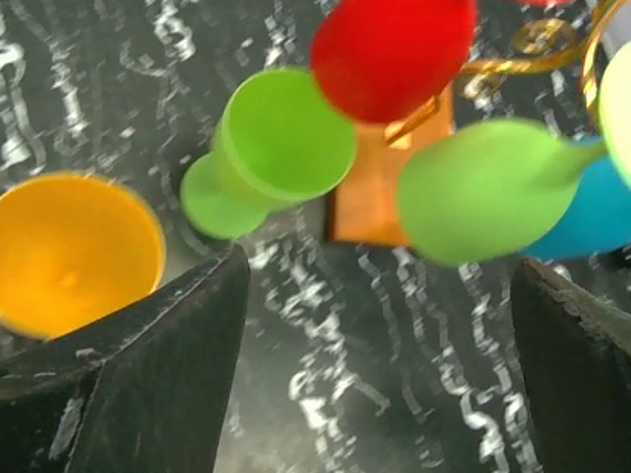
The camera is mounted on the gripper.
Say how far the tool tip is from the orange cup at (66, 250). 285 millimeters.
